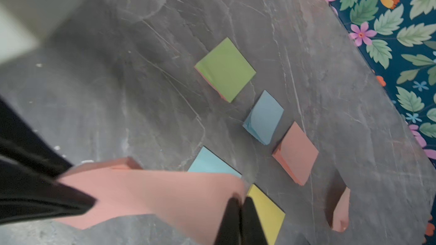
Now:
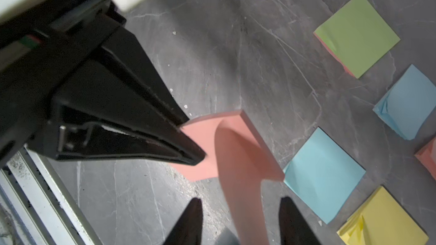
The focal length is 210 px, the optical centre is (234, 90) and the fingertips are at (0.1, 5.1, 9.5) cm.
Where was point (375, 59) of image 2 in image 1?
[241, 87]
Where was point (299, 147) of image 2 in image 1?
[188, 167]
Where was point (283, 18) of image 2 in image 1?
[167, 54]
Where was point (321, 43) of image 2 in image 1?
[201, 75]
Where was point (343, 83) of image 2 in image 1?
[220, 107]
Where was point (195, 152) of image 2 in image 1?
[81, 201]
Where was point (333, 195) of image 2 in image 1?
[220, 201]
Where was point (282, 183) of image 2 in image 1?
[175, 205]
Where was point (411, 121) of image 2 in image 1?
[267, 130]
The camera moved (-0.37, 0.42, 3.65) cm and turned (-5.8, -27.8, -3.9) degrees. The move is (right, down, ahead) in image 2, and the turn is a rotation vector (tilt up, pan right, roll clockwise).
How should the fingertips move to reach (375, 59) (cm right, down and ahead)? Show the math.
Match in image 1: (241, 87)
Lens distortion: small
Corrected for the turn = (241, 87) rotated by (5.8, 27.8, 3.9) degrees = (355, 68)
Shift in x = 355 − 375 = -20 px
Pixels from centre = 355 − 234 = 121 px
Depth = (focal length × move right − pixels from centre × move ahead) / shift = (210 × (-0.37) − 121 × 3.65) / (-20) = (-77.7 − 441.65) / (-20) = -519.35 / (-20) = 26.0 cm
Right of the camera ≈ 17.4 cm
Down from the camera ≈ -3.6 cm
Offset = (right, down, depth) − fingertips = (17.4, -3.6, 26.0) − (0.1, 5.1, 9.5) = (17.3, -8.7, 16.5) cm
Between the fingers? no
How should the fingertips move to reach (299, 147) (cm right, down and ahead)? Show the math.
Match in image 1: (188, 167)
Lens distortion: small, but non-square pixels can throw off triangulation
Depth ≈ 26.2 cm
Right of the camera ≈ 8.0 cm
Down from the camera ≈ 6.6 cm
Offset = (right, down, depth) − fingertips = (8.0, 6.6, 26.2) − (0.1, 5.1, 9.5) = (7.9, 1.5, 16.7) cm
Between the fingers? no
